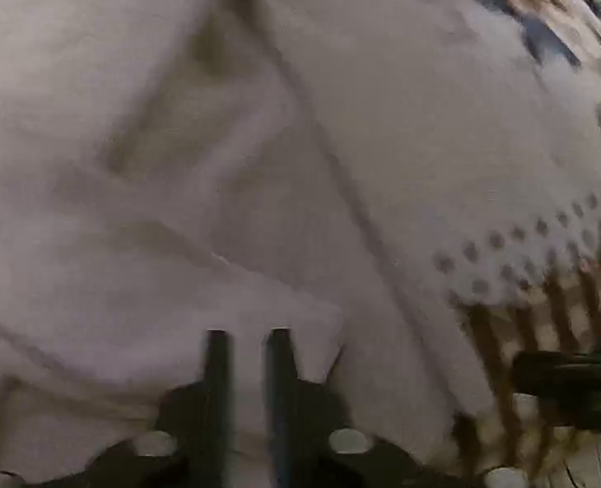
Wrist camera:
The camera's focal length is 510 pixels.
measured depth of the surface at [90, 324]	199 mm
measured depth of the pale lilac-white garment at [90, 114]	218 mm
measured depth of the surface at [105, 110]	221 mm
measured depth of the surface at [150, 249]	213 mm
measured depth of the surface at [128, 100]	225 mm
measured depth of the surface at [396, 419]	239 mm
